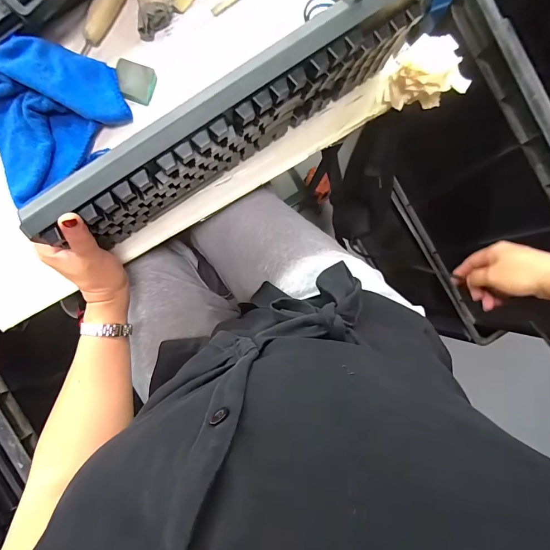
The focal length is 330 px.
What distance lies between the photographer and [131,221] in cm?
37.4

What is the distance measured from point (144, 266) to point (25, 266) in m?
0.212

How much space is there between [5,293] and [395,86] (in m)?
0.587

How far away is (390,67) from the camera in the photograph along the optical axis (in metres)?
0.453

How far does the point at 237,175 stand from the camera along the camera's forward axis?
0.431 meters

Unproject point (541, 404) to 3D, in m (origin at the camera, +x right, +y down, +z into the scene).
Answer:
(0.443, 0.219, 0.544)

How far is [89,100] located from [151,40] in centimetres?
11.7

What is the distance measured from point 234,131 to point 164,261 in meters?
0.231

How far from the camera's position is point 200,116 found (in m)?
0.299

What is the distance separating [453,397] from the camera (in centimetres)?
19.7

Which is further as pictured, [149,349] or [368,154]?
[368,154]

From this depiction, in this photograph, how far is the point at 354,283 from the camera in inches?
14.08

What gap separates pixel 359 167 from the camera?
23.49 inches

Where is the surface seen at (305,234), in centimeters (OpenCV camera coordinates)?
(4.3, -5.5, 48.0)

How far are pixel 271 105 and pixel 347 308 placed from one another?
203 millimetres

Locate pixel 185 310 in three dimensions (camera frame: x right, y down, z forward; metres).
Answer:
(-0.133, 0.055, 0.472)

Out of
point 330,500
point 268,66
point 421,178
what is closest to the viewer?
point 330,500

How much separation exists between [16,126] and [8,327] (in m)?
0.250

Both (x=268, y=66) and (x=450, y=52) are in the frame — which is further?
(x=450, y=52)

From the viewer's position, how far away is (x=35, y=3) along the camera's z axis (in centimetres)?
36.4

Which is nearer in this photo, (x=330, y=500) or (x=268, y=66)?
(x=330, y=500)

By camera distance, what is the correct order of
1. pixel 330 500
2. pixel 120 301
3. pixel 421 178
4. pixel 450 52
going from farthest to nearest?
1. pixel 421 178
2. pixel 450 52
3. pixel 120 301
4. pixel 330 500

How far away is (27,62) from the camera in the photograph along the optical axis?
1.259ft
